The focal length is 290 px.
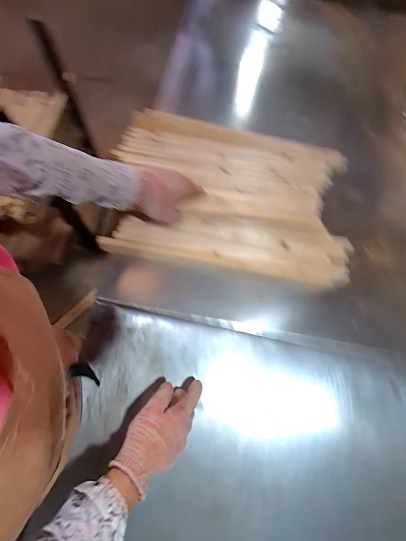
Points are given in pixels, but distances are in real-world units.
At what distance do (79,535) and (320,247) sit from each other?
0.593 m

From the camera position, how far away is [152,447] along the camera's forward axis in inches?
15.42

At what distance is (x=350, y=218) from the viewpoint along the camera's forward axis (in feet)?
2.297

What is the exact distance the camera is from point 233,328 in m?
0.587

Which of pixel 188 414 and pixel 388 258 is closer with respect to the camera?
pixel 188 414

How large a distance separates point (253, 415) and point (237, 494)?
0.437 feet

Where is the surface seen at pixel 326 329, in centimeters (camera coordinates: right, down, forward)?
(26.5, 12.6, 61.6)

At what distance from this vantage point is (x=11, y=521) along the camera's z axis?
207mm

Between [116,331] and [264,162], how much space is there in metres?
0.496

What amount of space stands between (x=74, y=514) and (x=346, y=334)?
1.790 feet

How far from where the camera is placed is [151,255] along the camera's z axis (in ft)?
1.993

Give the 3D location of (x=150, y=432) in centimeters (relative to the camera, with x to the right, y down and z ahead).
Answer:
(-7.5, 22.9, 40.2)

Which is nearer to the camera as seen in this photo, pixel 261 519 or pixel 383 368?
pixel 261 519

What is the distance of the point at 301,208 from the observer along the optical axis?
0.637 meters

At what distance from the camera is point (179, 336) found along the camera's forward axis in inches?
22.73

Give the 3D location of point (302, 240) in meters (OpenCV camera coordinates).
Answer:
(0.208, -0.063, 0.605)

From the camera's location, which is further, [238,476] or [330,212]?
[330,212]

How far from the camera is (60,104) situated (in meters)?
1.026

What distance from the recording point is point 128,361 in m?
0.557

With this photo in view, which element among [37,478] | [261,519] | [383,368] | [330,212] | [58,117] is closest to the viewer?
[37,478]

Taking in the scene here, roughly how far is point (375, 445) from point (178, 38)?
134.6cm

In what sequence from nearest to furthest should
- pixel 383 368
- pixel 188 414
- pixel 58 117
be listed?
1. pixel 188 414
2. pixel 383 368
3. pixel 58 117

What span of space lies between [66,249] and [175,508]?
3.382ft
